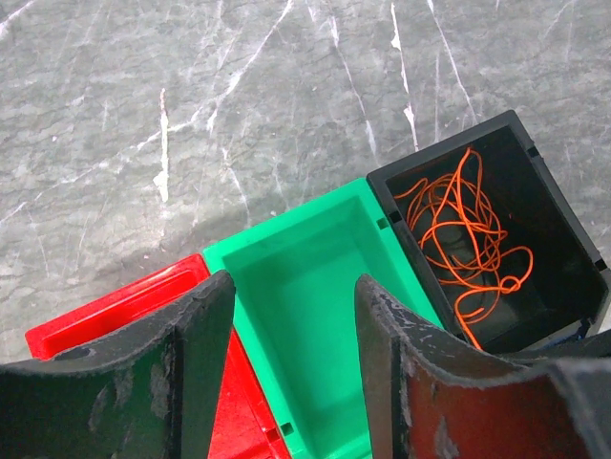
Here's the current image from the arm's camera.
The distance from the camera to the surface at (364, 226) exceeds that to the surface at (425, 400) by 24.1 cm.
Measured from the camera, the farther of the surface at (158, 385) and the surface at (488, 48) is the surface at (488, 48).
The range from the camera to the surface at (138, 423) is 6.9 cm.
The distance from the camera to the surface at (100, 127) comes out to 36.7 cm.
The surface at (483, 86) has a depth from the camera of 38.2 cm.
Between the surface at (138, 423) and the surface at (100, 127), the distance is 35.7 cm.
